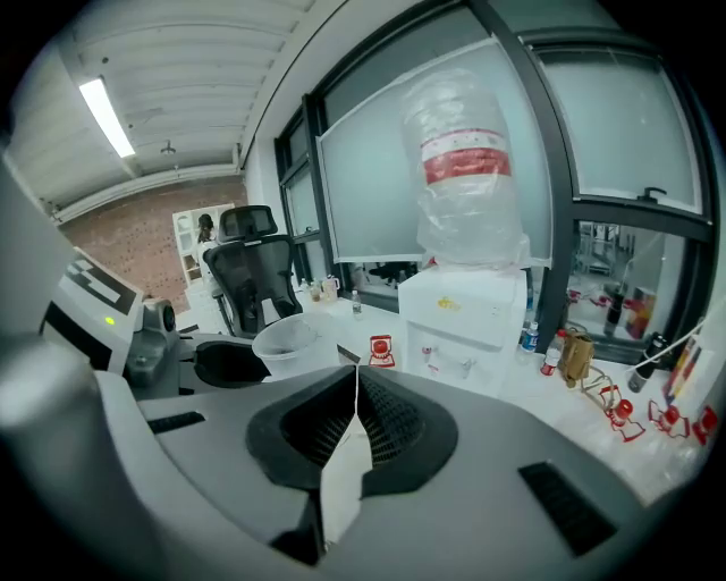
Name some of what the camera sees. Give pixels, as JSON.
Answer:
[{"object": "cup", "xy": [285, 344]}]

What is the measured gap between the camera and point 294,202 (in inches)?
78.85

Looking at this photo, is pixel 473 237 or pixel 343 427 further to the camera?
pixel 473 237

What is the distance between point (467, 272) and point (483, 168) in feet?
0.752

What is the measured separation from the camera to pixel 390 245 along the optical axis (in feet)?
3.925

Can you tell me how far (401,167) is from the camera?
0.932 meters

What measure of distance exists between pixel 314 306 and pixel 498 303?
1578 mm

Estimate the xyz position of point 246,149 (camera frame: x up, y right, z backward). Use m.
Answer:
(2.176, -1.832, -1.953)

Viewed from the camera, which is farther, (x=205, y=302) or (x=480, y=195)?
(x=205, y=302)

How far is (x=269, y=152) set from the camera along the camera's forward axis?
6.009 feet

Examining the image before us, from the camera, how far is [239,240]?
2.614 feet

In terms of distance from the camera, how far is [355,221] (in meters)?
1.371

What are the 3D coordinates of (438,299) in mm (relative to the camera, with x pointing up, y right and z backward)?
(-27, 170, -365)

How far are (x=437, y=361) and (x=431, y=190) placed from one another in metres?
0.453

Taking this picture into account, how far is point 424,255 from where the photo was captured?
497mm

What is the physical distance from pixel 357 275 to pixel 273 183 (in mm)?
1739

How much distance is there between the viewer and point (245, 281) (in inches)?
35.35

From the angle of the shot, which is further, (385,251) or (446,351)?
(385,251)
